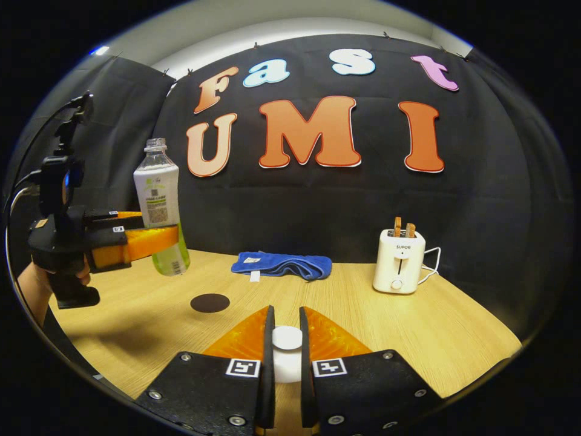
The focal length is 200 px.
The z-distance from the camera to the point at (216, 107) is 758 mm.
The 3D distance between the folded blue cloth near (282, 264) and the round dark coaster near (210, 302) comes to 299 mm.
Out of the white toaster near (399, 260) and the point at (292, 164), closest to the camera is the white toaster near (399, 260).
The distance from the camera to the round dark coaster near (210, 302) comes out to 409 mm.
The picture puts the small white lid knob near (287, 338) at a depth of 100 mm.
